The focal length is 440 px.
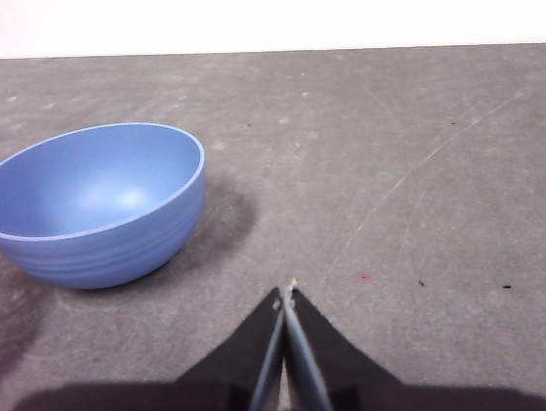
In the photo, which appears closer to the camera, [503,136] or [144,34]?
[503,136]

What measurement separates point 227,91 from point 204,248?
33.2cm

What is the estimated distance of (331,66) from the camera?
2.179 feet

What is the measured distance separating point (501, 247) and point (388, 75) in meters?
0.366

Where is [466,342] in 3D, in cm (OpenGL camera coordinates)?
(11.0, -7.8, -24.7)

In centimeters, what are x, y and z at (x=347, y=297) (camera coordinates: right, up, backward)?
(4.8, -6.0, -28.2)

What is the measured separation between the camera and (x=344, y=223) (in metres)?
0.346

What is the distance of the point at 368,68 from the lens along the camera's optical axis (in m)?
0.642

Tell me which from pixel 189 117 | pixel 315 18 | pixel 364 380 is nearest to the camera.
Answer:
pixel 364 380

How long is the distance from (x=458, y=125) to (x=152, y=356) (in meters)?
0.382

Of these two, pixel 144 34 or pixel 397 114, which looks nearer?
pixel 397 114

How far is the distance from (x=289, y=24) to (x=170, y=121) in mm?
315

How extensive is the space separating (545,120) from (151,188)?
0.405 meters

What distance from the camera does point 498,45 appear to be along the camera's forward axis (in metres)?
0.684

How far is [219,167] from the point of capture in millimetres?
436

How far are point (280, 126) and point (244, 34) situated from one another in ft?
1.064

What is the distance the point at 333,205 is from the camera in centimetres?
36.7

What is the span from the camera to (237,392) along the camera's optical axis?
0.212 feet

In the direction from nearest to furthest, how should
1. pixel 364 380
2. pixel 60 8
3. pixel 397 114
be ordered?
pixel 364 380, pixel 397 114, pixel 60 8

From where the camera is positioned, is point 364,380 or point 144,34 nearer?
point 364,380

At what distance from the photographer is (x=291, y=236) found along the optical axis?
0.339 m

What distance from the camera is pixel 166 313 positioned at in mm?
285

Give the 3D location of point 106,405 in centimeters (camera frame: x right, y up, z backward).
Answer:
(-2.0, -2.4, -5.4)
